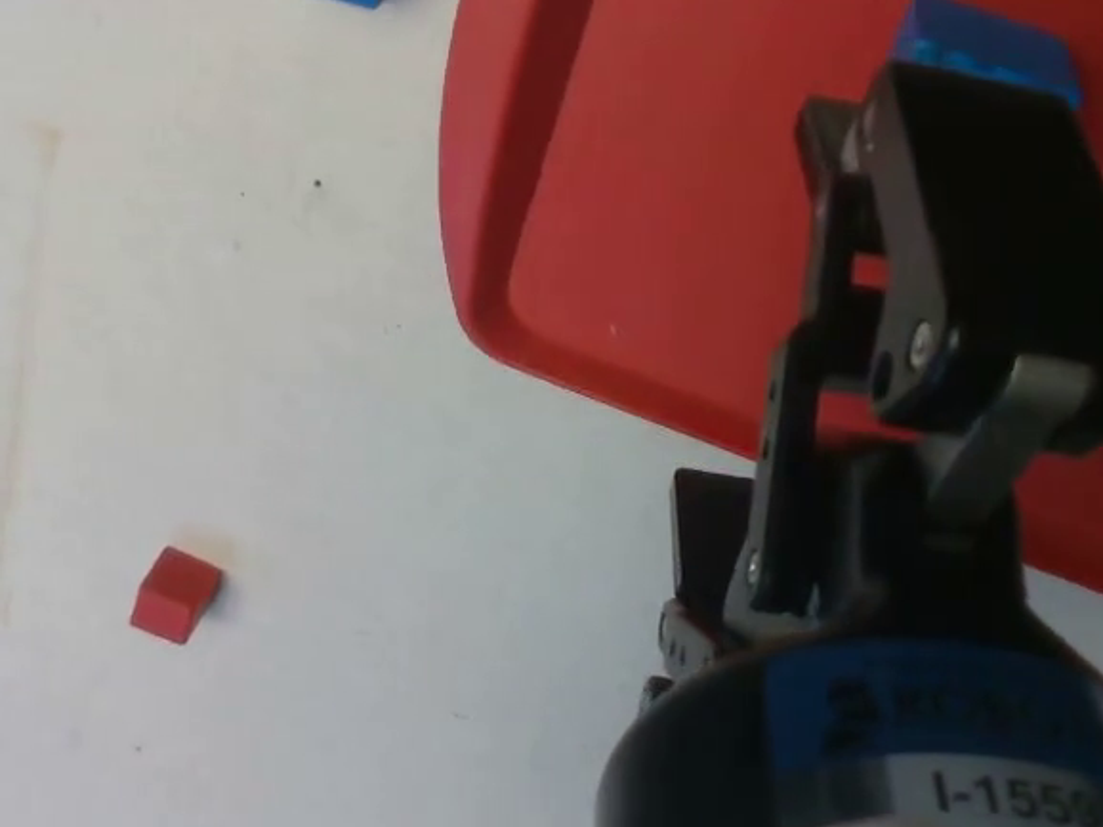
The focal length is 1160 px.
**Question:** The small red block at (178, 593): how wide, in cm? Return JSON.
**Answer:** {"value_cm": 3.1}

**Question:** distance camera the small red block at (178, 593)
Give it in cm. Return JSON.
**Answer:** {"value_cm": 55.1}

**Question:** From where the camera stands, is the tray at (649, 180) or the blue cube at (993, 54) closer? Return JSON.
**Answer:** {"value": "blue cube"}

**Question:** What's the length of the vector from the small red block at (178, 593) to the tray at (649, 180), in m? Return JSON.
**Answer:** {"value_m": 0.305}

